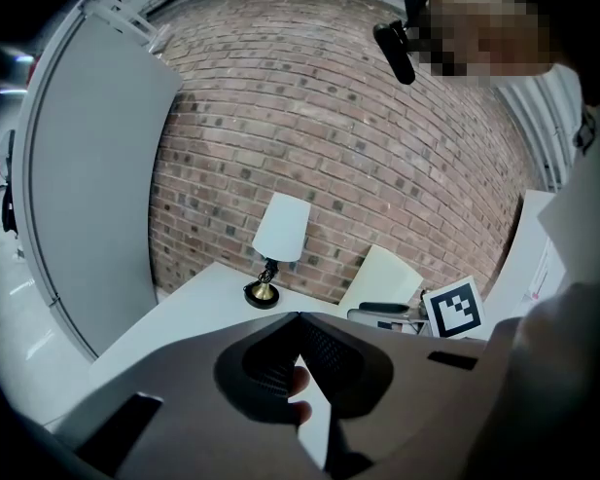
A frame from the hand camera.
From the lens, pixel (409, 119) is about 403 mm away.
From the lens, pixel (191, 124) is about 451 mm away.
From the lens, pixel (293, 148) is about 476 mm away.
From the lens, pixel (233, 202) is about 543 mm away.
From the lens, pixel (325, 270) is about 605 mm away.
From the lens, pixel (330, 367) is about 72 mm away.
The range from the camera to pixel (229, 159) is 496 mm.
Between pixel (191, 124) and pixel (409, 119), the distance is 917 mm.
